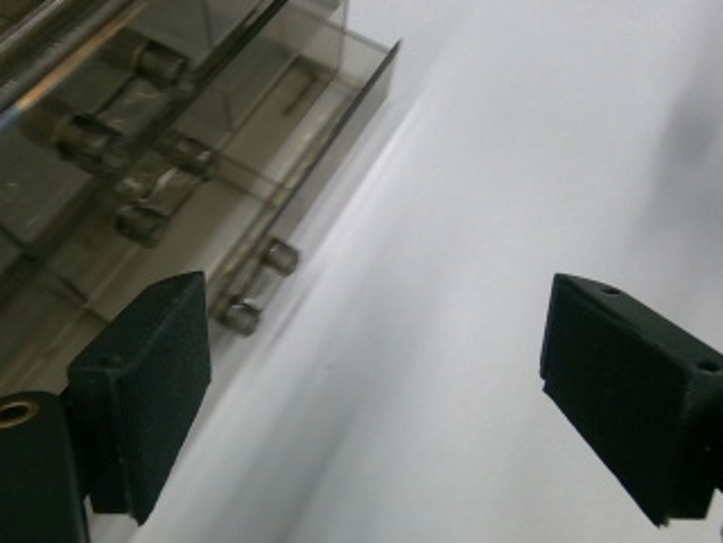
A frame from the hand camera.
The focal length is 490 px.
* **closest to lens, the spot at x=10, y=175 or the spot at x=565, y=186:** the spot at x=10, y=175
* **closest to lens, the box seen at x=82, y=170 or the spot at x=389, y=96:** the box seen at x=82, y=170
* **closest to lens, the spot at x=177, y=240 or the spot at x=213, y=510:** the spot at x=213, y=510
